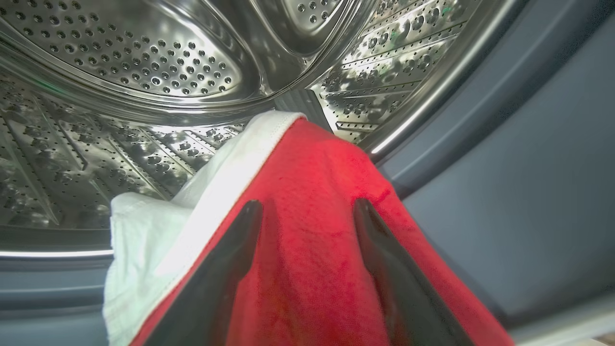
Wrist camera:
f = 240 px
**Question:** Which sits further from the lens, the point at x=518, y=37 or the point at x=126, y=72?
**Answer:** The point at x=126, y=72

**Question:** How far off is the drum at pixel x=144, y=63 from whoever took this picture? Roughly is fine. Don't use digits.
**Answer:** Twelve inches

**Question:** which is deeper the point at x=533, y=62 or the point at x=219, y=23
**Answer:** The point at x=219, y=23

